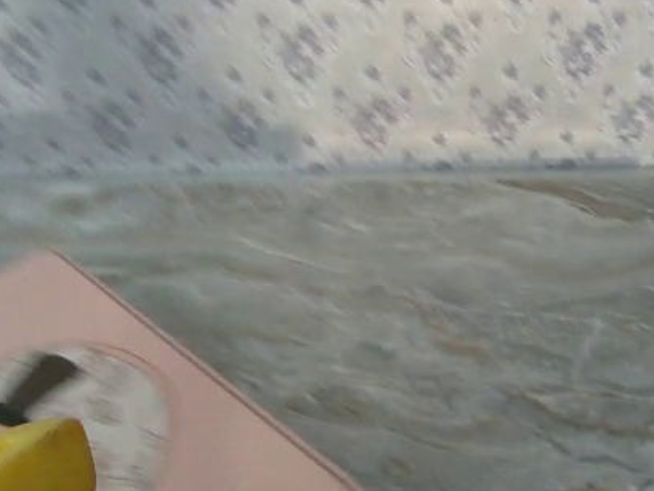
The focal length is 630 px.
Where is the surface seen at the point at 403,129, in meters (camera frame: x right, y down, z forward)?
(0.068, -0.103, 0.548)

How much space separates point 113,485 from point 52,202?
0.351 m

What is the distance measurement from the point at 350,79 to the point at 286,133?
7.9 centimetres

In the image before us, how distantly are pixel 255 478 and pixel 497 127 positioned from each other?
1.291 ft

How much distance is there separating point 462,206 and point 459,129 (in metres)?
0.083

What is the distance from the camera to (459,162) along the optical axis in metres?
0.567

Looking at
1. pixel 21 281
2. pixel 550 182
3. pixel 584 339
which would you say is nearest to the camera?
pixel 21 281

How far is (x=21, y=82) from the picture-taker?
547mm

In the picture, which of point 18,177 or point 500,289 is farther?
point 18,177

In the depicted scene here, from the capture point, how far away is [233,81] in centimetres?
53.0

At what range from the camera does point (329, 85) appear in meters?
0.526

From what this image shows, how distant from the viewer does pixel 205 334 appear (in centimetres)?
42.2

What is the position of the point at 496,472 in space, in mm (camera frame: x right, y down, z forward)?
(90, 120, 331)

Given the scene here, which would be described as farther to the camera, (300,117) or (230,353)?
(300,117)

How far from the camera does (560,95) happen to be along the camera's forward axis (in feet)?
1.692

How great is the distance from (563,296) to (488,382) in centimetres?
9.4

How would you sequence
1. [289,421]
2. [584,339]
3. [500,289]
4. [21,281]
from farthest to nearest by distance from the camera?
[500,289] → [584,339] → [289,421] → [21,281]

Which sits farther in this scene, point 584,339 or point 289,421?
point 584,339

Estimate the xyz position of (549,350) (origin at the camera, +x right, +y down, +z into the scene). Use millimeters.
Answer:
(140, 66, 387)

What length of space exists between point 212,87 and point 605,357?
14.69 inches

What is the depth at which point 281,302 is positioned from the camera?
438 millimetres

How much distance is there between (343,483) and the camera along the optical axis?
24.4cm

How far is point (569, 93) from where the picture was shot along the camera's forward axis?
1.686 feet
